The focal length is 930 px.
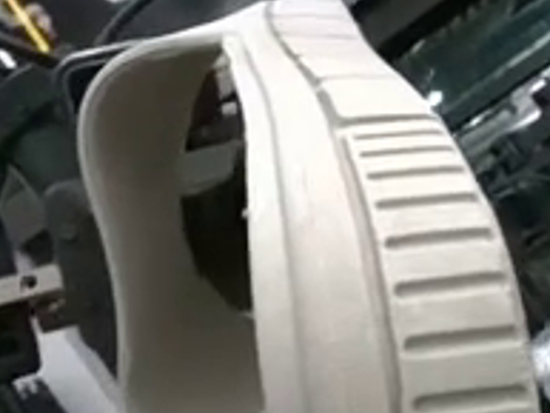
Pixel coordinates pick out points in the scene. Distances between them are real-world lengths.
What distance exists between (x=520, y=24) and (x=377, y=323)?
407.1cm

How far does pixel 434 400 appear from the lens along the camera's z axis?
0.080 metres

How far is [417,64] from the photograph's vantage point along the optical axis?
4.051 meters

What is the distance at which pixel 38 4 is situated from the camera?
3.837m

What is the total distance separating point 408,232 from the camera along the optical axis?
0.085m

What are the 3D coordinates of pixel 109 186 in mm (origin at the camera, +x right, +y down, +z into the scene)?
(-29, -3, 168)

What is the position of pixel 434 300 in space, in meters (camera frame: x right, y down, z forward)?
(0.014, 0.009, 0.082)

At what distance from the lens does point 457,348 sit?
3.18 inches

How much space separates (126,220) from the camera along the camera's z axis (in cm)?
17.2

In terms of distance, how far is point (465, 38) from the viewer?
3.999m

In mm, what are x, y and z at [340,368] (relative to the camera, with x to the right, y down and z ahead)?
(6, 15, 82)

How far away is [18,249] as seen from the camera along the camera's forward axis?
324 mm

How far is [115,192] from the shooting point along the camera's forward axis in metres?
0.169
